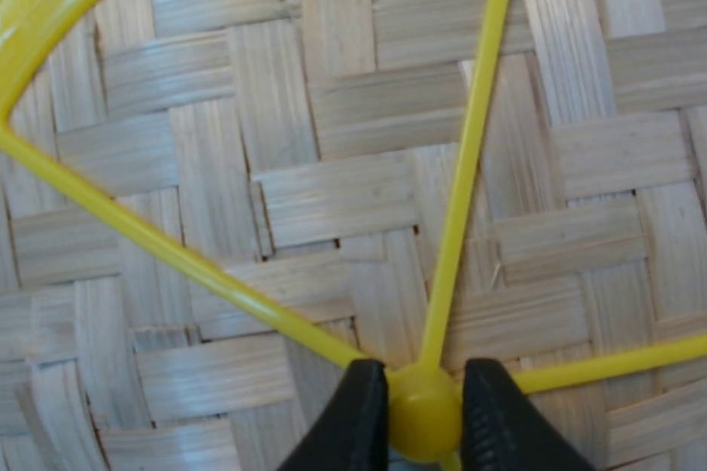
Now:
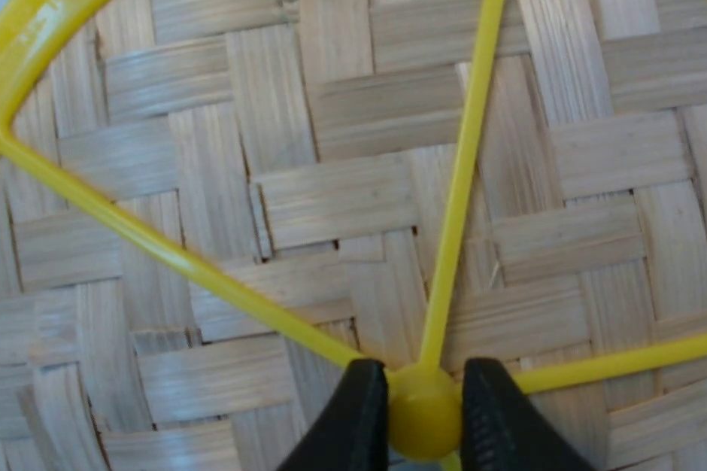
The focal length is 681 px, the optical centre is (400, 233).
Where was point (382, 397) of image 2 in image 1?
on the gripper
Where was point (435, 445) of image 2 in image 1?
moved
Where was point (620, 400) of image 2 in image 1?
moved
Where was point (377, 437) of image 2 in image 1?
on the gripper
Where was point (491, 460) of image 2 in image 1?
on the gripper
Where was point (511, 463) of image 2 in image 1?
on the gripper
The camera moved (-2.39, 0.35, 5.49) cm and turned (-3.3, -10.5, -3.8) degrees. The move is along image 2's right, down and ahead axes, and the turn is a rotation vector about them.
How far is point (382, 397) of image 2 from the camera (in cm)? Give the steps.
Same point in image 1: it moves with the camera, so can't triangulate
Estimated depth ≈ 10.3 cm
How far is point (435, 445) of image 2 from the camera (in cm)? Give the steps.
Same point in image 1: it moved, so can't triangulate
Estimated depth ≈ 10.7 cm
